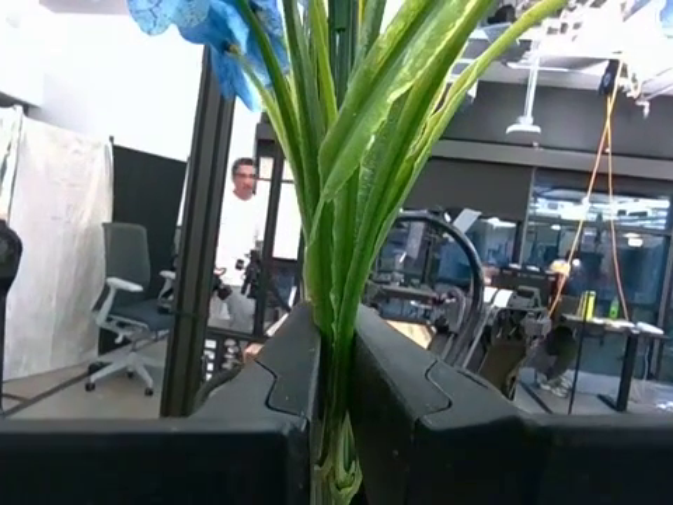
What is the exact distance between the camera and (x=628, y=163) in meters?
4.280

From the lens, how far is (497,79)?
432.4 centimetres

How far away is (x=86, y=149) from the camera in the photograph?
3011 mm

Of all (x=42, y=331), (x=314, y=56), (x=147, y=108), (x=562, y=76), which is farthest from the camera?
(x=562, y=76)

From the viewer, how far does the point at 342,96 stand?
0.087 metres

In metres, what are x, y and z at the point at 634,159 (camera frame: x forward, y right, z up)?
(4.266, 2.629, 0.827)

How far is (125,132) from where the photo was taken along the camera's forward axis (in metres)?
3.587

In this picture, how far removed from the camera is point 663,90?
4.064 metres

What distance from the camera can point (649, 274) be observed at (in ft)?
14.088

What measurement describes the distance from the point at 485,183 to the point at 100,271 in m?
3.385

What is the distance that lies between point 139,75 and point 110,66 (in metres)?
0.270

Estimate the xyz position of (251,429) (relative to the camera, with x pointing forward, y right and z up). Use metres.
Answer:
(0.035, -0.007, -0.014)

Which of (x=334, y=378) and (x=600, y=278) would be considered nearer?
(x=334, y=378)

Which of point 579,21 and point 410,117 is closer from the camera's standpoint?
point 410,117

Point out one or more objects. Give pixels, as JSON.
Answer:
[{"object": "blue blossom", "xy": [199, 21]}]

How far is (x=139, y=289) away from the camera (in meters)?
2.834

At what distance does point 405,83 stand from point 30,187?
317.6cm

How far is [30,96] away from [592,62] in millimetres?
4684
